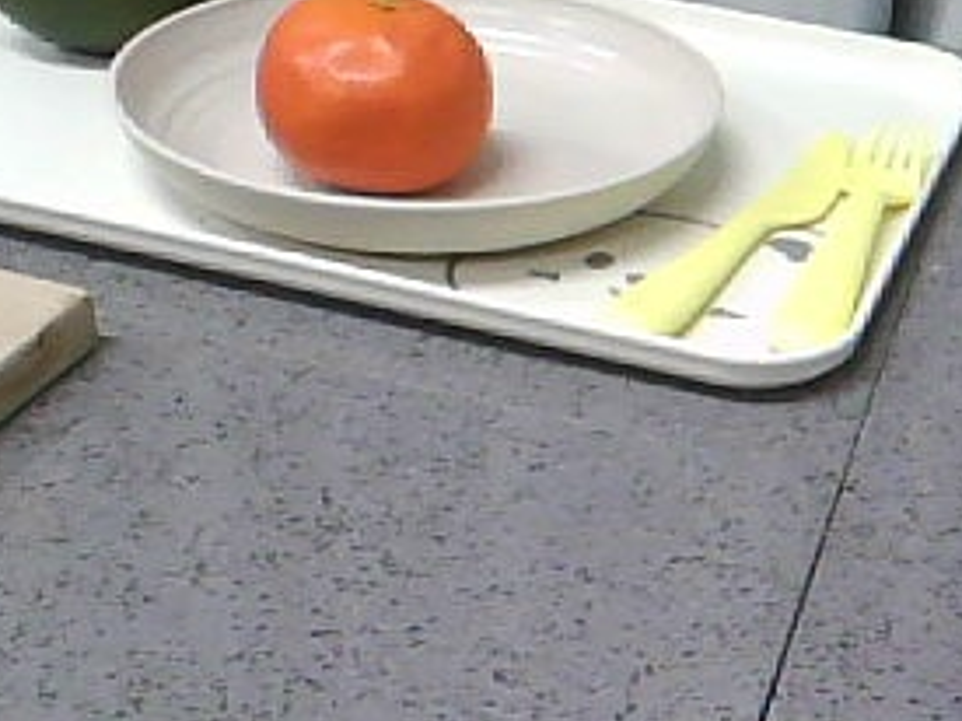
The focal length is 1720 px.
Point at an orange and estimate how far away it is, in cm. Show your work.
Location: (372, 85)
Endpoints: (257, 89), (491, 89)
Size in pixels = 491 - 257 = 234 px
True size: about 7.1 cm
Distance = focal length * true size / size in pixels = 1720 * 7.1 / 234 = 52.2 cm
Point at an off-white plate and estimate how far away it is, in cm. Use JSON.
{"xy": [606, 103], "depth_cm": 62.2}
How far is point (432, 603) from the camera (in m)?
0.39
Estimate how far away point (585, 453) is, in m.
0.45
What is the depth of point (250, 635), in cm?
37.8
